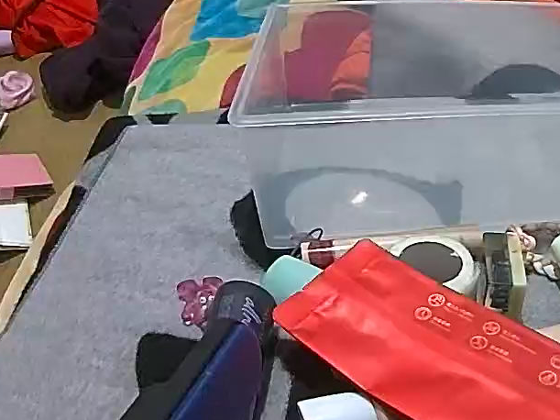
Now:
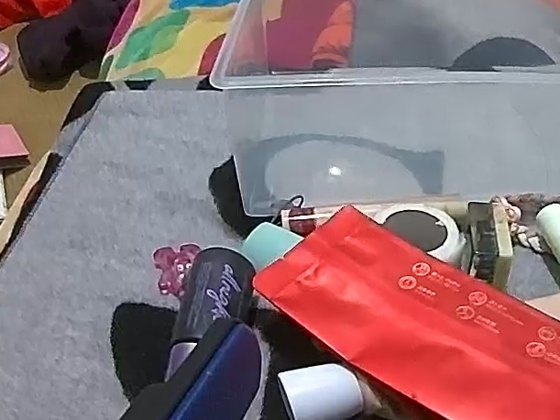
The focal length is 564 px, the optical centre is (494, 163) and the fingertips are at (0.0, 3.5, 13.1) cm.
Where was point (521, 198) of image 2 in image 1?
[537, 227]
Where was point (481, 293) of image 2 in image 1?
[495, 323]
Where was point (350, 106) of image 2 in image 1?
[368, 138]
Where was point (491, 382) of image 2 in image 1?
[504, 410]
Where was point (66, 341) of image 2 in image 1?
[91, 370]
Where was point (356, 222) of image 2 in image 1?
[373, 254]
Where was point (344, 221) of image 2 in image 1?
[361, 253]
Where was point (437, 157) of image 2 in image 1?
[455, 187]
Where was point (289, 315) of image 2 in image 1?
[307, 345]
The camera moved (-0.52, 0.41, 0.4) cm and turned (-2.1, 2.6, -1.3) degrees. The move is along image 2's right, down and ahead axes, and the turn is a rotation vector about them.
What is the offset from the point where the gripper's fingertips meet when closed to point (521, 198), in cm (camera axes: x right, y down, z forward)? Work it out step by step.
Match in image 1: (537, 227)
Lens distortion: small
Corrected for the turn = (537, 227) rotated by (2.1, -2.6, 1.3) degrees = (510, 207)
Disparity in x = 510 - 521 = -11 px
Pixels from centre = 510 - 494 = 16 px
Depth = (focal length * move right - pixels from centre * move ahead) / disparity = (564 * (-0.52) - 16 * 0.4) / (-11) = (-293.28 - 6.4) / (-11) = -299.68 / (-11) = 27.2 cm
Right of the camera = (x - centre x) * depth / focal length = (521 - 494) * 27.2 / 564 = 1.3 cm
Down from the camera = (y - centre y) * depth / focal length = (198 - 163) * 27.2 / 564 = 1.7 cm
From the fingertips = (right, down, depth) - fingertips = (1.3, 1.7, 27.2) - (0.0, 3.5, 13.1) = (1.3, -1.8, 14.1) cm
Between the fingers? no
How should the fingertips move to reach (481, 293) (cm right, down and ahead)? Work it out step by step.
Match in image 1: (495, 323)
Lens distortion: small
Corrected for the turn = (495, 323) rotated by (2.1, -2.6, 1.3) degrees = (466, 301)
Disparity in x = 466 - 481 = -15 px
Pixels from centre = 466 - 494 = -28 px
Depth = (focal length * move right - pixels from centre * move ahead) / disparity = (564 * (-0.52) - (-28) * 0.4) / (-15) = (-293.28 - (-11.2)) / (-15) = -282.08 / (-15) = 18.8 cm
Right of the camera = (x - centre x) * depth / focal length = (481 - 494) * 18.8 / 564 = -0.4 cm
Down from the camera = (y - centre y) * depth / focal length = (293 - 163) * 18.8 / 564 = 4.3 cm
From the fingertips = (right, down, depth) - fingertips = (-0.4, 4.3, 18.8) - (0.0, 3.5, 13.1) = (-0.4, 0.8, 5.7) cm
Between the fingers? no
